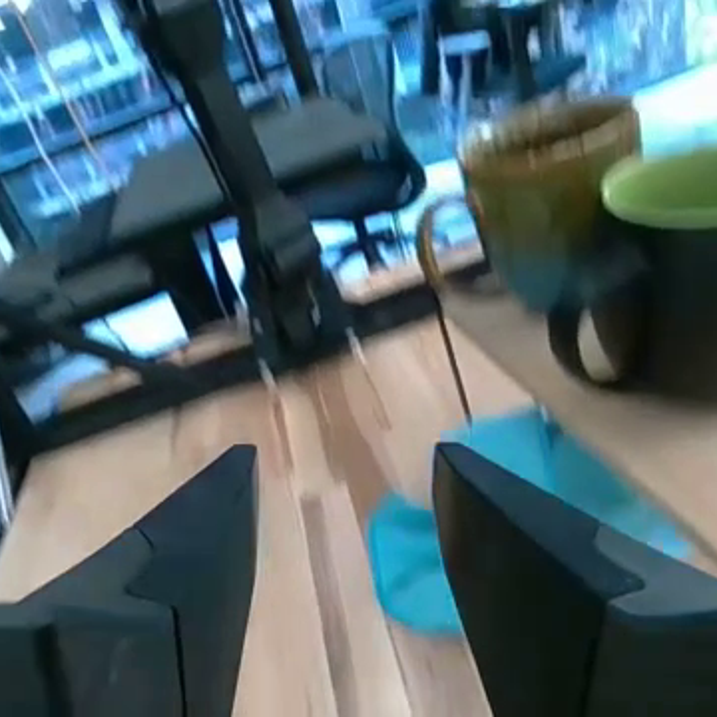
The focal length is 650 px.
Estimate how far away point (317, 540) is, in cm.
52.6
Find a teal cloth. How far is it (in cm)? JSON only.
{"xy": [512, 439], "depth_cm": 48.2}
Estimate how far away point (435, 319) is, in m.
0.76
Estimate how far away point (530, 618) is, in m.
0.07
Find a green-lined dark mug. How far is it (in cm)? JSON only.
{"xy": [712, 277], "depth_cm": 25.5}
